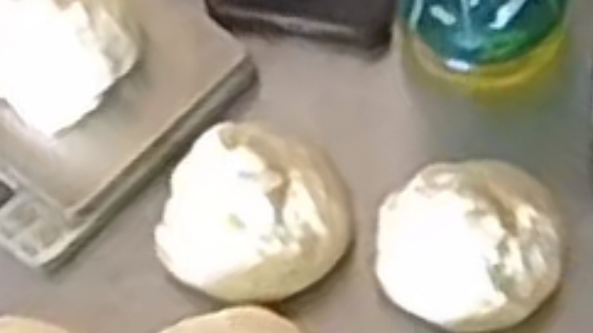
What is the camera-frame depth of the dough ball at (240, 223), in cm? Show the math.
Edge pixels: (155, 228), (352, 228)
Real span parallel to the image plane ~ 7.6 cm
Span in the image = 352 - 155 = 197 px
Focal length ~ 1540 px
Distance = focal length * real span / span in the image = 1540 * 7.6 / 197 = 59.4 cm
